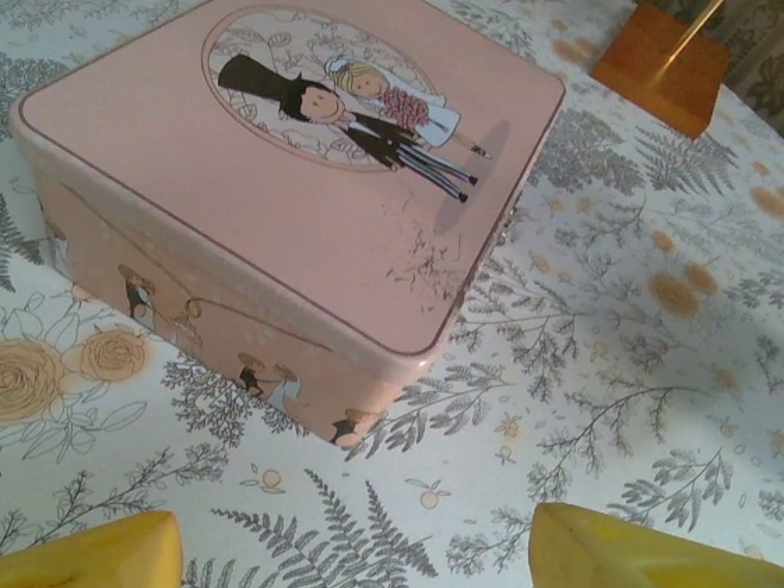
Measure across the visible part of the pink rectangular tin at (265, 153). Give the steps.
Real size ≈ 17.4 cm
Edge pixels: (102, 55), (473, 278)
Size in the image = √((473 - 102)² + (278 - 55)²) = 433 px
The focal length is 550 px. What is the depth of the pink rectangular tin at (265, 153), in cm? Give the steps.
Distance = focal length · real size / size in the image = 550 · 17.4 / 433 = 22.1 cm
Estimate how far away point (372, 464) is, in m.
0.252
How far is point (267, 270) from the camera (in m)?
0.186
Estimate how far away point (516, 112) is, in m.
0.288
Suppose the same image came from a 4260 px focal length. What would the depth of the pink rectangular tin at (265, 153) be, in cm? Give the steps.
Distance = focal length · real size / size in the image = 4260 · 17.4 / 433 = 171.2 cm
